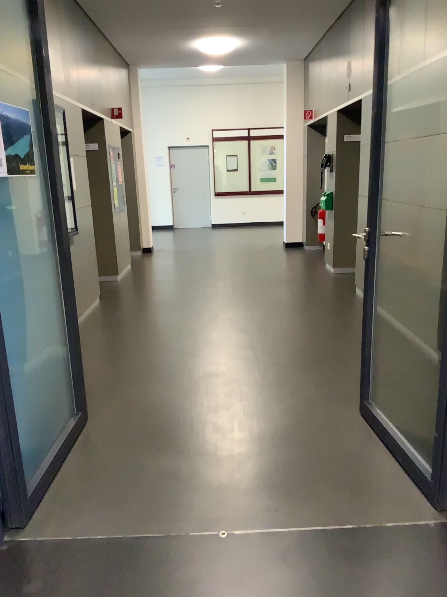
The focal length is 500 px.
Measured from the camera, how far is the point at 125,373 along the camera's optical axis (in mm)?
3607

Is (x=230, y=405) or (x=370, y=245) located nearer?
(x=370, y=245)

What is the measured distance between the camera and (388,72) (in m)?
3.77

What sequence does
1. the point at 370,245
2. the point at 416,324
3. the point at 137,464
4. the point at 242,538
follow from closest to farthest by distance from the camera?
the point at 242,538, the point at 137,464, the point at 370,245, the point at 416,324

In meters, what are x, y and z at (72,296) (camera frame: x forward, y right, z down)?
(2.77, -0.85, 0.00)

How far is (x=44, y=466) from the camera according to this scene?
2.32 m

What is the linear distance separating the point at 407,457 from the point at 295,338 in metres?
1.99

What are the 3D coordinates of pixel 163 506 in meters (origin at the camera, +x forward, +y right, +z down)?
(2.16, -0.27, 0.91)

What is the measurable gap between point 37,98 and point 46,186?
0.42 metres

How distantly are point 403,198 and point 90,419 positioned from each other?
9.64ft

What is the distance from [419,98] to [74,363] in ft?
10.0

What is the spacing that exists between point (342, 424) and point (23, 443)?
5.48 feet

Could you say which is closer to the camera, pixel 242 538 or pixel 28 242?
pixel 242 538

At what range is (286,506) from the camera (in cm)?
213

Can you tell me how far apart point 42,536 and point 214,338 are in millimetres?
2454

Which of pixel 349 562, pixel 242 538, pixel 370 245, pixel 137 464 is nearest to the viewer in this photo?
pixel 349 562

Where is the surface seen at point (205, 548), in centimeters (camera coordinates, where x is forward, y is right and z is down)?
(190, -8, 96)

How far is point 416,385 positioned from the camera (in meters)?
3.29

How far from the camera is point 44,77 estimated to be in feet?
7.90

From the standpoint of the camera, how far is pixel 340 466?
2.39m

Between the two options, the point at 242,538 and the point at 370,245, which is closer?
the point at 242,538

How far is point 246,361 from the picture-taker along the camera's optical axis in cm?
375

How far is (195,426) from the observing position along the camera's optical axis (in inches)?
111
